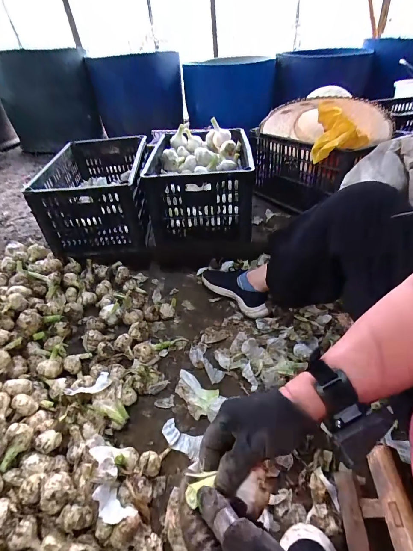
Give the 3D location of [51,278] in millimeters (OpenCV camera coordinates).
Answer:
(-420, 9, 788)

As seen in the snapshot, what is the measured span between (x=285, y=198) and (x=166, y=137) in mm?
475

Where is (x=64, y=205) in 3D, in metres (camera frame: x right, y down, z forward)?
(-0.392, -0.192, 0.801)

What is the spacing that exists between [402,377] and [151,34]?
8.319 ft

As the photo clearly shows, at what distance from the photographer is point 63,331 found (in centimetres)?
72.2

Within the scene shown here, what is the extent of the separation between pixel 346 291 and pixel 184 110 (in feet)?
6.45

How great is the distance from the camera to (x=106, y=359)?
685 mm

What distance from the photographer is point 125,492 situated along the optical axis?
0.47 meters

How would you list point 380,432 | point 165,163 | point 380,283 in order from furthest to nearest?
point 165,163 > point 380,283 > point 380,432

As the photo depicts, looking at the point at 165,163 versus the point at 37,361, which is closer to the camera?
the point at 37,361

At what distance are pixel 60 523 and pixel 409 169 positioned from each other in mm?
1001

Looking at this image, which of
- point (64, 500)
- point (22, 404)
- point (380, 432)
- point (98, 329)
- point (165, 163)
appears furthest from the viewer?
point (165, 163)

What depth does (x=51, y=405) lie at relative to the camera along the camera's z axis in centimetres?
58.9

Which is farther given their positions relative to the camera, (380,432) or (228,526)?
(380,432)

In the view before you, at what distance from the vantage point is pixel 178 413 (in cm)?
60.1

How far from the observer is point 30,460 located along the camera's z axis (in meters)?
0.48

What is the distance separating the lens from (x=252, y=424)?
0.30m

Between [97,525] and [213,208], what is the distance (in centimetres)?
70.4

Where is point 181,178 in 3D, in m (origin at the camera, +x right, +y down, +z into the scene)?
(-0.064, -0.250, 0.744)

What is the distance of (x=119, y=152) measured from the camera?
3.620 feet

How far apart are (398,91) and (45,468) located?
2160mm

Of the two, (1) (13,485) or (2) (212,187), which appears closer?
(1) (13,485)

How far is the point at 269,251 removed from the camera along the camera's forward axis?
36.96 inches
